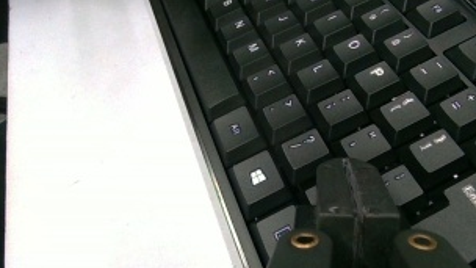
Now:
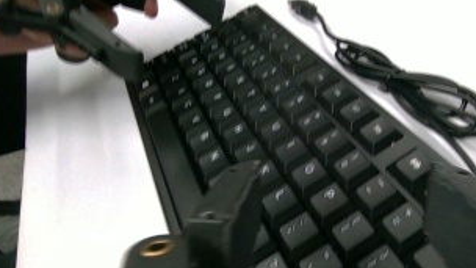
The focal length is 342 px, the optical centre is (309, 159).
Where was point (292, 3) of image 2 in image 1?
out of view
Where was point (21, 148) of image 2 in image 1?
[2, 40]
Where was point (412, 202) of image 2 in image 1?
[475, 89]
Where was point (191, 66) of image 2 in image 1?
out of view
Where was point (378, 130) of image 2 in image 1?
[437, 9]
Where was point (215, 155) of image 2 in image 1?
[240, 24]
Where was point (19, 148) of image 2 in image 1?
[0, 40]
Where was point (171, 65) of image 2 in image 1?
out of view
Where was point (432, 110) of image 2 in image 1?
out of view
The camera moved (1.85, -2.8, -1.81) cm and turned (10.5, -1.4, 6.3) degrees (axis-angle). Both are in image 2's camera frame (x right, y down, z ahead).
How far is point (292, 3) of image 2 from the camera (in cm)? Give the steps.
Same point in image 1: out of view, so can't triangulate
Depth by eye ≈ 30.8 cm
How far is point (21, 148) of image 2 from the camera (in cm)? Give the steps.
Same point in image 1: (2, 40)
Lens distortion: small
With the camera's turn undone = (2, 40) rotated by (-10.5, 1.4, -6.3) degrees = (20, 140)
Parallax in y = 140 - 148 = -8 px, too small to triangulate
Depth by eye ≈ 111.2 cm
